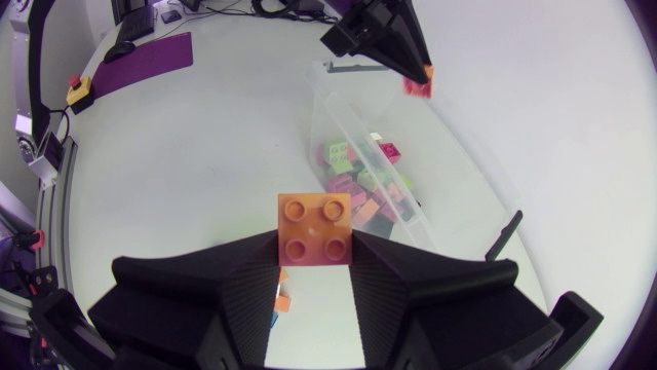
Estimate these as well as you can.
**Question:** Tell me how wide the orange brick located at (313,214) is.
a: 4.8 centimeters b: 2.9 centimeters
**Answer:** b

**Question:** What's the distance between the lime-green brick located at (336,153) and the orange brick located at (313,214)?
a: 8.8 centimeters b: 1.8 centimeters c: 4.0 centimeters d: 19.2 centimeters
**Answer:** d

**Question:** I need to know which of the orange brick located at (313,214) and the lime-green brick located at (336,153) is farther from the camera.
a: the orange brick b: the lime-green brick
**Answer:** b

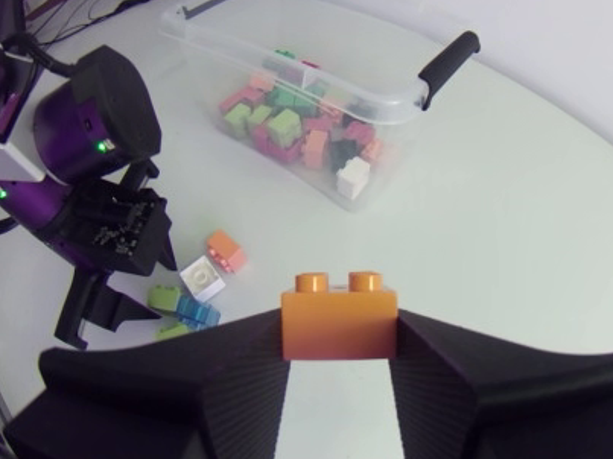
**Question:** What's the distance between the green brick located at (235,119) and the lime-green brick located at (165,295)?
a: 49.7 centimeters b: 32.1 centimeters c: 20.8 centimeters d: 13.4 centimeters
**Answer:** c

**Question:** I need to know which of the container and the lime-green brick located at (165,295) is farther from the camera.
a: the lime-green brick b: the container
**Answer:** a

